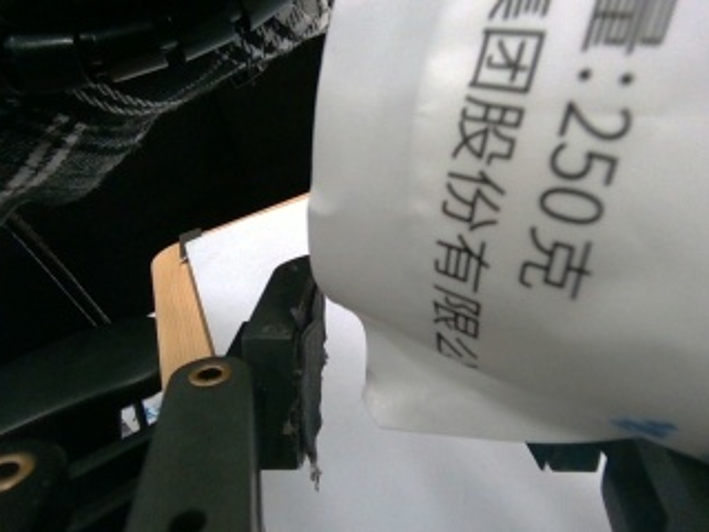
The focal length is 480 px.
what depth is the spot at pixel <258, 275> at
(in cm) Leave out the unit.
34.5

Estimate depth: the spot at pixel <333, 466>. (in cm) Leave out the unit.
20.2

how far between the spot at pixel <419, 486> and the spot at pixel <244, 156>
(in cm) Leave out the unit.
106.4

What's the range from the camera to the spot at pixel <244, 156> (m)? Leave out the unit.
1.151

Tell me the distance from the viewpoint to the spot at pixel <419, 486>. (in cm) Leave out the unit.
18.6

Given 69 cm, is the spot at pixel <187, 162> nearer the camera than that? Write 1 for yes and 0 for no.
0

